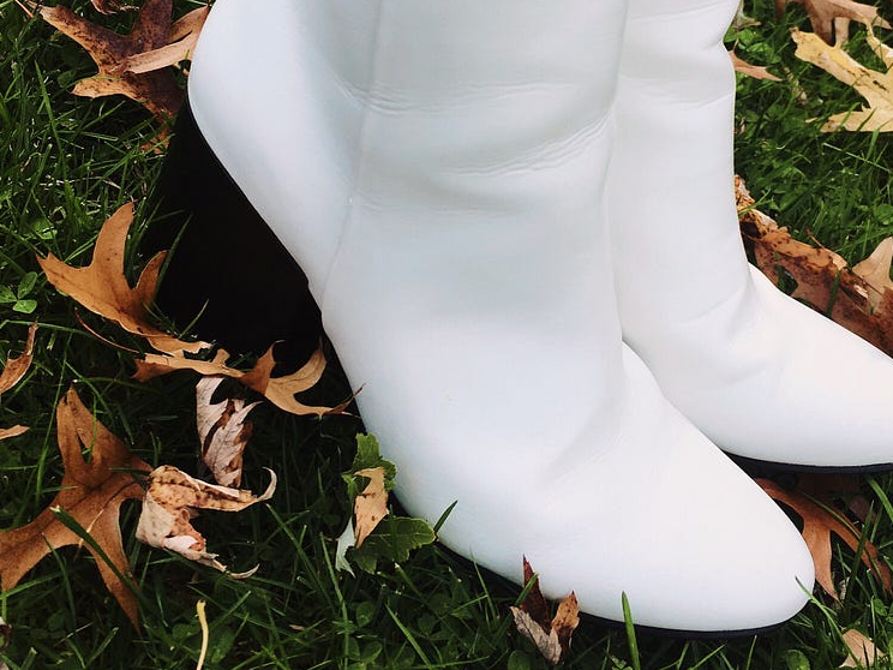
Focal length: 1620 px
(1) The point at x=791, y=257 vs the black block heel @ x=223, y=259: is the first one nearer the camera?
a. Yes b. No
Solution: b.
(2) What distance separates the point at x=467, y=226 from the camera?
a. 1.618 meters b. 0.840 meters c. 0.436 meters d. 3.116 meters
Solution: c.
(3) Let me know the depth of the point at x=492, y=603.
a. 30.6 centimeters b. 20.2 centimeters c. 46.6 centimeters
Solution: c.
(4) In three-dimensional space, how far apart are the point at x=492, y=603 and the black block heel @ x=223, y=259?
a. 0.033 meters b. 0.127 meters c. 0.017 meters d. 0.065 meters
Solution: b.
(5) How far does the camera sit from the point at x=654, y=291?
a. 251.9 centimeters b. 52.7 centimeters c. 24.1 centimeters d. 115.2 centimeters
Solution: b.
